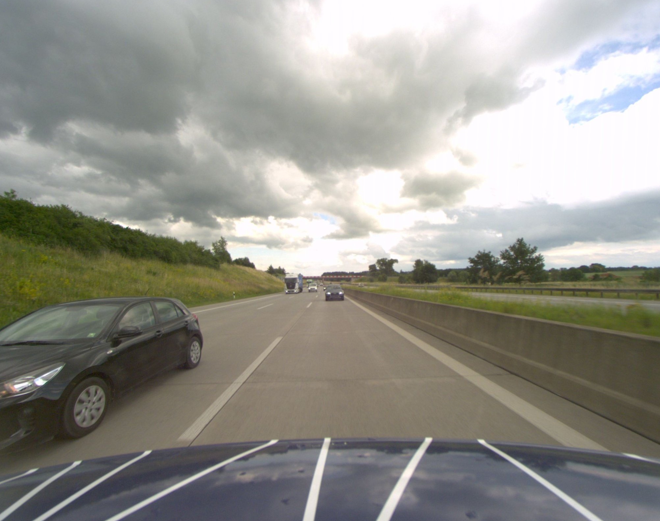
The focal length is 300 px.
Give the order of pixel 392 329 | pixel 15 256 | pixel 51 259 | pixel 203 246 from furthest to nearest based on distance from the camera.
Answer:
pixel 203 246 → pixel 51 259 → pixel 15 256 → pixel 392 329

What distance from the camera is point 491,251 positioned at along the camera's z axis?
2537 inches

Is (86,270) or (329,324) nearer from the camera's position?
(329,324)

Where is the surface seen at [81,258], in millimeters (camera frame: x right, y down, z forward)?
(-23682, -90, 28528)

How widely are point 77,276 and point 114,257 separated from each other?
1306 centimetres

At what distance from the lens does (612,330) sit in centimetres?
448

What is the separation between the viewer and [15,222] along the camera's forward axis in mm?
26646

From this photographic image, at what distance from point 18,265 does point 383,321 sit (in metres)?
26.1

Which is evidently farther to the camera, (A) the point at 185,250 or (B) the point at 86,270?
(A) the point at 185,250

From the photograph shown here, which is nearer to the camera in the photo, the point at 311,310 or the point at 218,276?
the point at 311,310

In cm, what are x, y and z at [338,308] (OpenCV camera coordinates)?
(61, 331, 1993)

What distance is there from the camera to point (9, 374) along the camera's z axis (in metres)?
2.87

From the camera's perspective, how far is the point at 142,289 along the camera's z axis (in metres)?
28.1

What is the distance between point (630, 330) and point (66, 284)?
95.1 ft

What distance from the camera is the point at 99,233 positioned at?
3440 cm

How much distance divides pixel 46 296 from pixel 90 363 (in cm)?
2164

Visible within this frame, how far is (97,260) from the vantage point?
3133cm

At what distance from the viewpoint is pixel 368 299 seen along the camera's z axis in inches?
894

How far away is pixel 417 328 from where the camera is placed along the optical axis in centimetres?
975

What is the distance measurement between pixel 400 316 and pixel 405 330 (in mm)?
2253

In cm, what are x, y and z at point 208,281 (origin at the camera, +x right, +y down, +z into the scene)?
(-1889, 337, 4635)

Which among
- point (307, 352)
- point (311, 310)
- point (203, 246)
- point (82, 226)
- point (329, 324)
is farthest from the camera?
point (203, 246)

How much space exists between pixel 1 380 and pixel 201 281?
45.1m
